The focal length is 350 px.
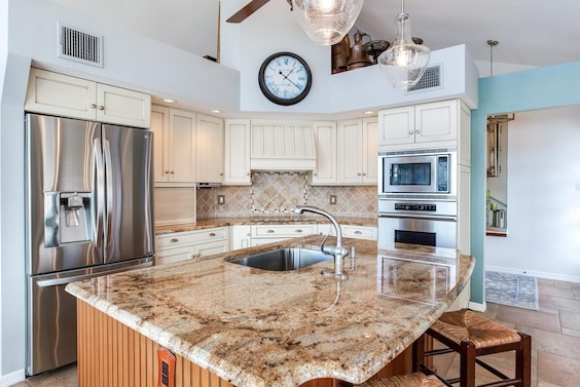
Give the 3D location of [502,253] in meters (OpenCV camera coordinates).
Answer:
(3.24, 0.91, 5.39)

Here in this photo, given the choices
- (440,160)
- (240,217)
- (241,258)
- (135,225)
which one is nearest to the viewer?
(241,258)

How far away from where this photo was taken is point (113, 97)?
2.78m

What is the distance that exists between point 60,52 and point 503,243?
19.6 feet

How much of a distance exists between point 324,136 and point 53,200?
3015mm

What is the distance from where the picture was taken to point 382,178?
378cm

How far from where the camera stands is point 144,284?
1398mm

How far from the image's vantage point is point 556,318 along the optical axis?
11.6ft

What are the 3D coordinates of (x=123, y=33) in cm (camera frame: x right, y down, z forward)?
(-133, -128, 272)

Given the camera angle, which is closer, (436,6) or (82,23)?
(82,23)

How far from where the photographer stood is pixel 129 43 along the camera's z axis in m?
2.76

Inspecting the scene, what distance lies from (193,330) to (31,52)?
7.53 feet

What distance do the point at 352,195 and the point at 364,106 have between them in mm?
1362

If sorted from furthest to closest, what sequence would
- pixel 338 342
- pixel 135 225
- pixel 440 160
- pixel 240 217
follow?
pixel 240 217
pixel 440 160
pixel 135 225
pixel 338 342

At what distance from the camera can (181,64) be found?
10.5ft

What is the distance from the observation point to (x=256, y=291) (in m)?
1.32

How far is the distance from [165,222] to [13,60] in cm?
200

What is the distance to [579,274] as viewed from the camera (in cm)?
479

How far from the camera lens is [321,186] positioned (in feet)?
15.8

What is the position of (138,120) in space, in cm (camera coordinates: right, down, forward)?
(-132, -64, 298)

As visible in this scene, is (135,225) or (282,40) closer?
(135,225)

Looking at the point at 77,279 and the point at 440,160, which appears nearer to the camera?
the point at 77,279

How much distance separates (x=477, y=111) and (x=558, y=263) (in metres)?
2.77
